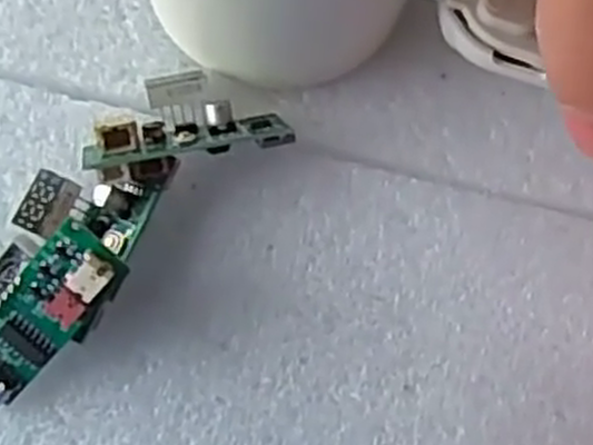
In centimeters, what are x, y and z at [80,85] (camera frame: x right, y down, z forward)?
(-4.3, -2.8, 17.4)

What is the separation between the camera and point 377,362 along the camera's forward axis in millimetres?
164

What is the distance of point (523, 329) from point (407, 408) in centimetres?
2.7

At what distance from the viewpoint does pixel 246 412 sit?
0.161 meters

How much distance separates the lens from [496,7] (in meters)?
0.147

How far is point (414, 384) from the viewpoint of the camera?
0.533 feet

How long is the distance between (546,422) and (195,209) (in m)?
0.077

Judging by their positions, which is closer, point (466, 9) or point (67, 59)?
point (466, 9)

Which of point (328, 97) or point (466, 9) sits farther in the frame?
point (328, 97)

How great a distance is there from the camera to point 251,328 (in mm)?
165

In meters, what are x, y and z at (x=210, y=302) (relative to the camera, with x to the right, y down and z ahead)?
(-0.016, 0.015, 0.166)

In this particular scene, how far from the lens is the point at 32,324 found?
155mm

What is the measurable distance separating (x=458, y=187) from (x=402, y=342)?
3.2 cm

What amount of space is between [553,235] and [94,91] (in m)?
0.095

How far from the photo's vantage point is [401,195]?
17.0 cm

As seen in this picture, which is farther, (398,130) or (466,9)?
(398,130)

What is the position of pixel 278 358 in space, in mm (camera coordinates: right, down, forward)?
(-3, 26, 164)

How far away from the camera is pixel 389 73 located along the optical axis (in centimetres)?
17.5

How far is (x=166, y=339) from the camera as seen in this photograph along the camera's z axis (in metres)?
0.164

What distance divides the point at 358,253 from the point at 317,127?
2.7 cm
